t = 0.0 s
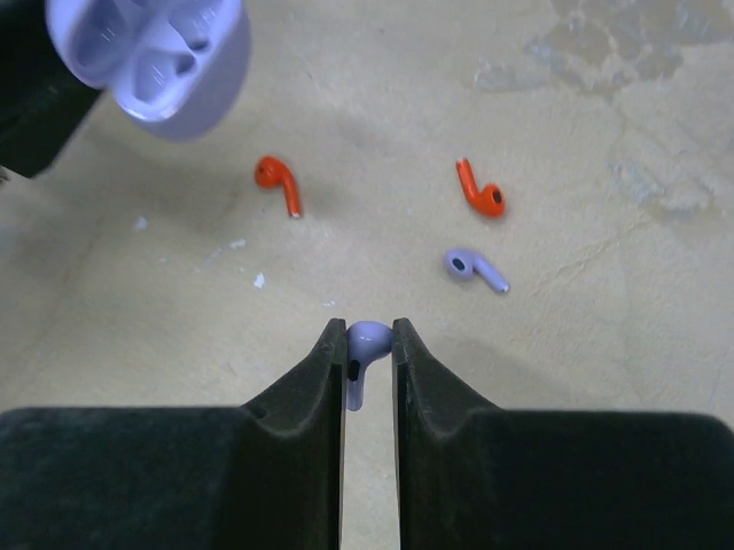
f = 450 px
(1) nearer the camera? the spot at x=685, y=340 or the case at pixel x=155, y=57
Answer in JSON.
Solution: {"value": "case at pixel x=155, y=57"}
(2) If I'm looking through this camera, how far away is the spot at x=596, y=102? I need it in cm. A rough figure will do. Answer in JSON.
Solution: {"value_cm": 21}
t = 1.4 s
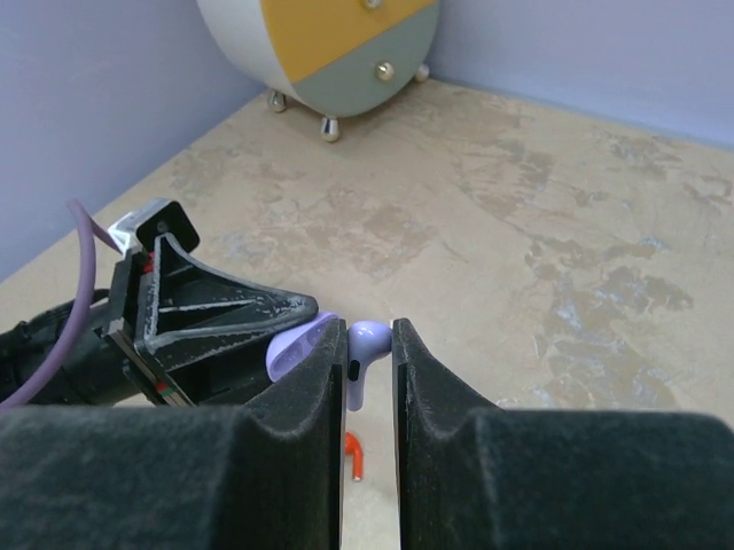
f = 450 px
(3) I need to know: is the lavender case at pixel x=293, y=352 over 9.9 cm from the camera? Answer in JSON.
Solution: {"value": true}
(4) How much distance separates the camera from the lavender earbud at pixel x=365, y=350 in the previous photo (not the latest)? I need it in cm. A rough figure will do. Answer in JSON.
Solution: {"value_cm": 14}
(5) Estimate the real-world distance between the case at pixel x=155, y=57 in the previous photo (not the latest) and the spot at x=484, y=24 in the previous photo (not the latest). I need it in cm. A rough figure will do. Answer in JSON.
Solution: {"value_cm": 16}
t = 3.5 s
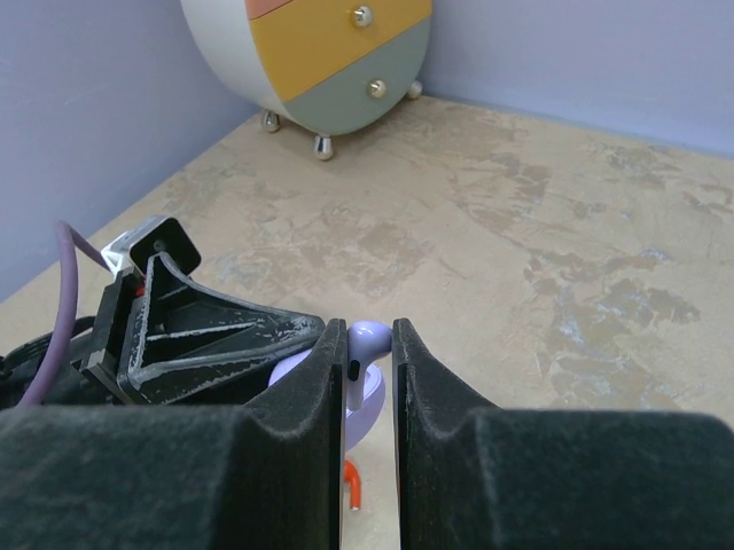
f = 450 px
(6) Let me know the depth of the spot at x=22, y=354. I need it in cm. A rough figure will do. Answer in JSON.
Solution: {"value_cm": 22}
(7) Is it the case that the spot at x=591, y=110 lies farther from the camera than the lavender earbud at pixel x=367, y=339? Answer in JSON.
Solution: {"value": true}
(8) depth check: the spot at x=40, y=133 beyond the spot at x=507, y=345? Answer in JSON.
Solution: {"value": true}
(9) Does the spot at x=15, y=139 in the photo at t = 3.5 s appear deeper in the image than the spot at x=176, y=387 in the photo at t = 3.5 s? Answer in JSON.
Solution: {"value": true}
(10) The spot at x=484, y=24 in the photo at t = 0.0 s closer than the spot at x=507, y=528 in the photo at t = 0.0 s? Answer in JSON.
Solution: {"value": false}
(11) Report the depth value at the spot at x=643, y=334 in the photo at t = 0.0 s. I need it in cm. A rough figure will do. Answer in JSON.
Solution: {"value_cm": 20}
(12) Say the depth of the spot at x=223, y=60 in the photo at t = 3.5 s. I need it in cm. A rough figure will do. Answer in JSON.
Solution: {"value_cm": 50}
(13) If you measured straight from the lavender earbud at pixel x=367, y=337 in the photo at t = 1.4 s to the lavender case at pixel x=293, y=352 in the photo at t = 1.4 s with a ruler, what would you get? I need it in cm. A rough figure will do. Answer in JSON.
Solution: {"value_cm": 9}
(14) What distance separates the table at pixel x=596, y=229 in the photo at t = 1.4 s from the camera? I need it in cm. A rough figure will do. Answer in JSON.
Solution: {"value_cm": 39}
